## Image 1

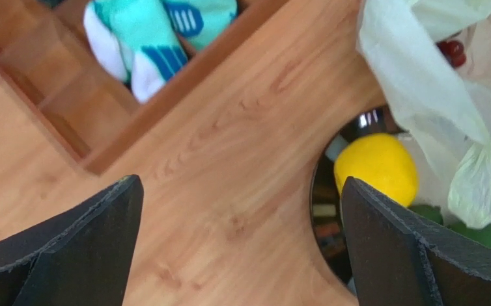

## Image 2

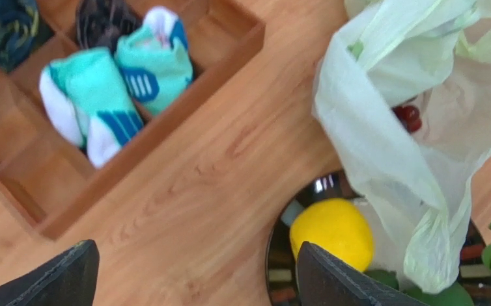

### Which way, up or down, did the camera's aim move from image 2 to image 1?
down

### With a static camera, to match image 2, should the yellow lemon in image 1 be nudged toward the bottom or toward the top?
toward the bottom

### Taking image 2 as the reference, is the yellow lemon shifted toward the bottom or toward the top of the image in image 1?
toward the top

